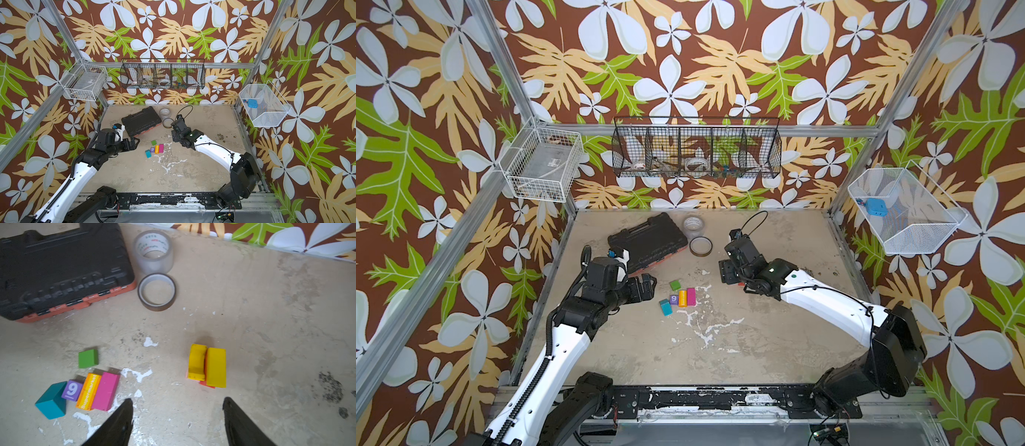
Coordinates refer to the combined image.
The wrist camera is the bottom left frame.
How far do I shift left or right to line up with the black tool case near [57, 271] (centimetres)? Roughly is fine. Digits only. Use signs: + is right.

-24

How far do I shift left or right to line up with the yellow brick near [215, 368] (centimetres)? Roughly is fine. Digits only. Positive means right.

+6

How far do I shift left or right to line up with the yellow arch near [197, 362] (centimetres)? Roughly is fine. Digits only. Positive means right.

+4

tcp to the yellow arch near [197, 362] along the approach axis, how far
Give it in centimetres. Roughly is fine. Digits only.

13

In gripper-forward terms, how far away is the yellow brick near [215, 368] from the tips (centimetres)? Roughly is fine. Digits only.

10

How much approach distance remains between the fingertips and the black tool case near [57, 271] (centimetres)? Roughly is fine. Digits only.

22

